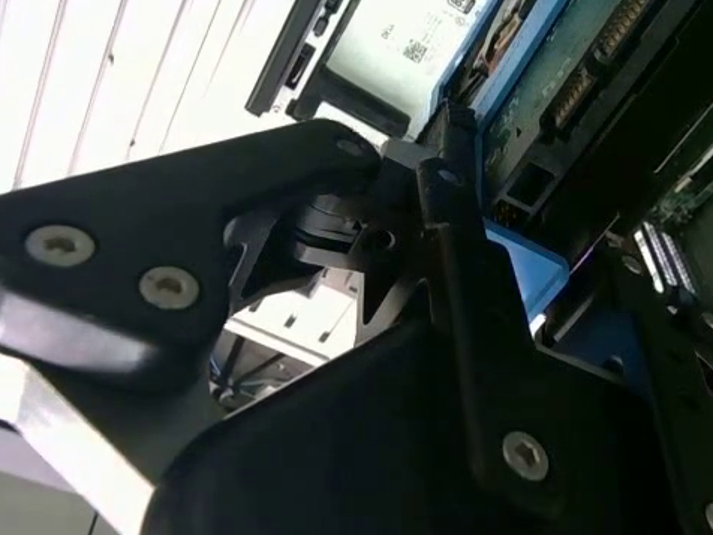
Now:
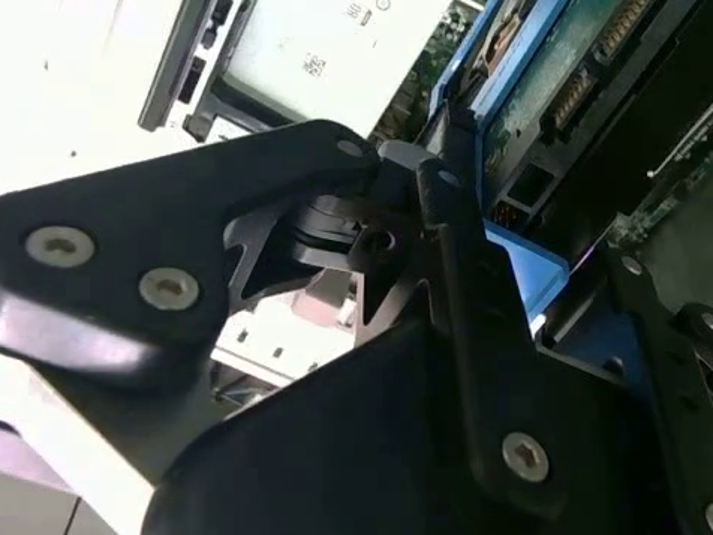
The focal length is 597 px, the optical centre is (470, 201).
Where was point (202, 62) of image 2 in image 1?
[312, 48]
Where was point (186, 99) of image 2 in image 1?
[292, 85]
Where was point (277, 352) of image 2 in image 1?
[323, 337]
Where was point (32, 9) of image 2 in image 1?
[101, 1]
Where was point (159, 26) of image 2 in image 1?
[274, 14]
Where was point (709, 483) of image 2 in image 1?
on the gripper
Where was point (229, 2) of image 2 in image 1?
out of view
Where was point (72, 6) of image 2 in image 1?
out of view
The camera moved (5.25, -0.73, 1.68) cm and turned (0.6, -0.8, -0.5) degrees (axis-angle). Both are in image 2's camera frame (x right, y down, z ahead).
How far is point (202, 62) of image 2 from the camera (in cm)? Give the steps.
Match in image 1: (312, 48)
Lens distortion: small
With the camera's turn undone = (312, 48) rotated by (-0.6, 0.8, 0.5) degrees = (323, 54)
Parallax in x = 323 - 202 = 121 px
Pixels from centre = 323 - 470 = -147 px
Depth = (focal length × move right - pixels from centre × move ahead) / parallax = (597 × 5.25 - (-147) × 1.68) / 121 = (3134.25 - (-246.96)) / 121 = 3381.21 / 121 = 27.9 cm
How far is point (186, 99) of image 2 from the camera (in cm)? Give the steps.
Match in image 1: (292, 85)
Lens distortion: small
With the camera's turn undone = (292, 85) rotated by (-0.6, 0.8, 0.5) degrees = (302, 90)
Parallax in x = 302 - 186 = 116 px
Pixels from centre = 302 - 470 = -168 px
Depth = (focal length × move right - pixels from centre × move ahead) / parallax = (597 × 5.25 - (-168) × 1.68) / 116 = (3134.25 - (-282.24)) / 116 = 3416.49 / 116 = 29.5 cm
